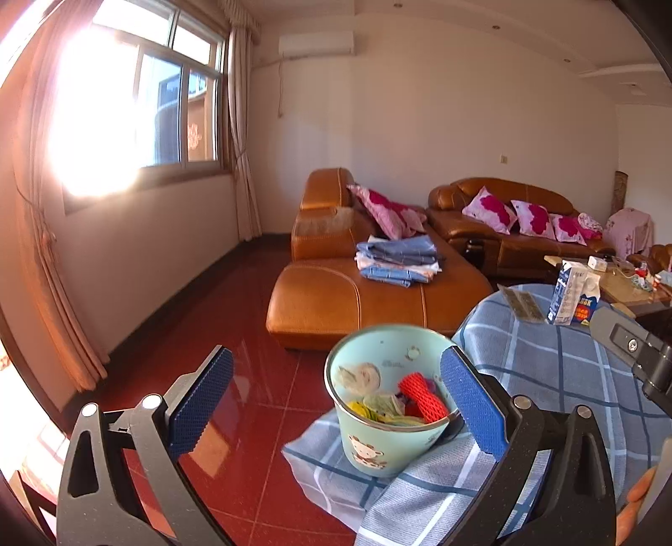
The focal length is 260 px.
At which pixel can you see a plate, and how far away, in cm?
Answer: I can't answer that: there isn't a plate in the photo.
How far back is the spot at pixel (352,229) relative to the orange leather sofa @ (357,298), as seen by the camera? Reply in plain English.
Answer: It's 34.0 centimeters deeper.
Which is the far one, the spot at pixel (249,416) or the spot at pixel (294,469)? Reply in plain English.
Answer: The spot at pixel (249,416) is the farther one.
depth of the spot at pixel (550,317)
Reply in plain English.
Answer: 40.5 centimeters.
